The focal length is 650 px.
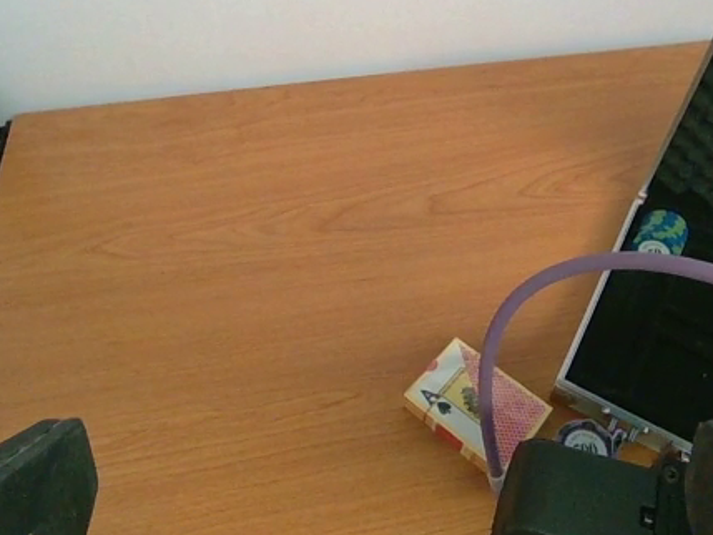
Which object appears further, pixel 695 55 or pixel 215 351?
pixel 695 55

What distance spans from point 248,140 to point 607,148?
37.0 cm

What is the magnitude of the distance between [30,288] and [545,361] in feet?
1.453

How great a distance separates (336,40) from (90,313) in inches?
14.61

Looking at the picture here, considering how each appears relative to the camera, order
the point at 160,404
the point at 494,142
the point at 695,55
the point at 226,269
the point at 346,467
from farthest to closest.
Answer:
the point at 695,55
the point at 494,142
the point at 226,269
the point at 160,404
the point at 346,467

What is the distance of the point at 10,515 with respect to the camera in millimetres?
80

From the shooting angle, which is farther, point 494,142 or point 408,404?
point 494,142

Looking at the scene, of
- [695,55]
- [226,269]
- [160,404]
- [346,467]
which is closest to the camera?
[346,467]

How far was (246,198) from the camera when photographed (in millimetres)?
627

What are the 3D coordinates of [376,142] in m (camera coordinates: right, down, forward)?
(0.021, -0.130, 0.664)

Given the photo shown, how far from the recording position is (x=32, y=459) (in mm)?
84

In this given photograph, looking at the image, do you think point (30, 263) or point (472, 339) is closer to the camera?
point (472, 339)

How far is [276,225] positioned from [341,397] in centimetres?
18.1

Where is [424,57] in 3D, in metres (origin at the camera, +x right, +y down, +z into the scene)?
(0.078, -0.239, 0.724)

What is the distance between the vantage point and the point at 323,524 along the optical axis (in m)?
0.460

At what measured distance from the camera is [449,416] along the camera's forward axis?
1.564ft

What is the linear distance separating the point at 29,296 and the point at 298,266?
0.232 metres

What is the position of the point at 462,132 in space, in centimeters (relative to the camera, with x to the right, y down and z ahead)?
(11.2, -14.2, 66.9)

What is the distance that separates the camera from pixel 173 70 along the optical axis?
696 millimetres

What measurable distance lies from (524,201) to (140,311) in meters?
0.361

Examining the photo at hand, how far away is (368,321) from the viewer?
1.796 ft

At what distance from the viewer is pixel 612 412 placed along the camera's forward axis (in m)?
0.470

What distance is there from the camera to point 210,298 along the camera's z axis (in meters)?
0.566
